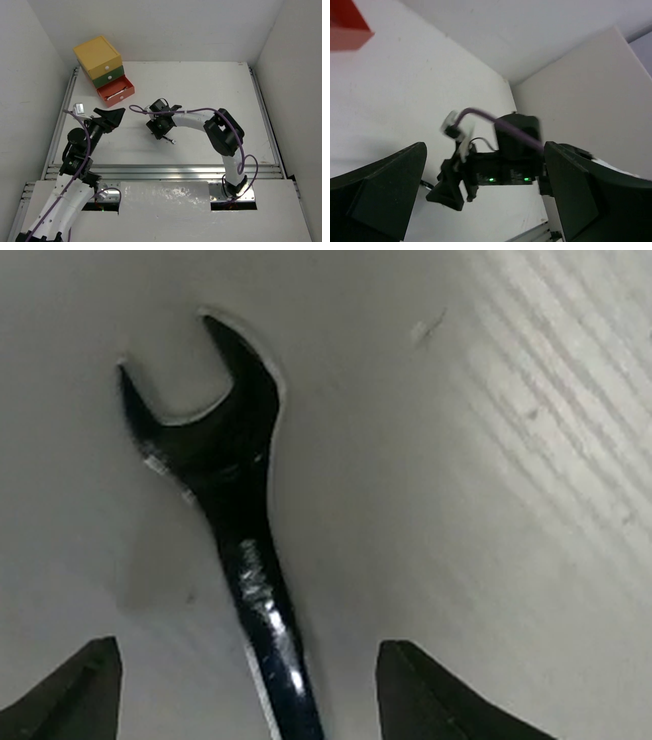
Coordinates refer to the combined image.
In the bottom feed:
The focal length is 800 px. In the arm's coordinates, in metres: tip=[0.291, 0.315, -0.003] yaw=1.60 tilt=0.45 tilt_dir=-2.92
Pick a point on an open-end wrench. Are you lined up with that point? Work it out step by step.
Open-end wrench: pixel (253, 588)
Where the gripper would land: (251, 629)
Offset right in the image ≈ 0.000 m
Offset up in the image ≈ 0.009 m
Image right, in the arm's axes = (cos(yaw), sin(yaw)) = (cos(1.60), sin(1.60)) = (-0.029, 1.000)
Image up, in the arm's axes = (-sin(yaw), cos(yaw)) = (-1.000, -0.029)
Move = offset right × image right + offset up × image up = 0.000 × (-0.029, 1.000) + 0.009 × (-1.000, -0.029) = (-0.009, 0.000) m
Target = tip + move = (0.291, 0.315) + (-0.009, 0.000) = (0.282, 0.315) m
Distance to move = √((-0.009)² + 0.000²) = 0.009 m
Lined up (within 0.02 m)? 0.009 < 0.02, so yes
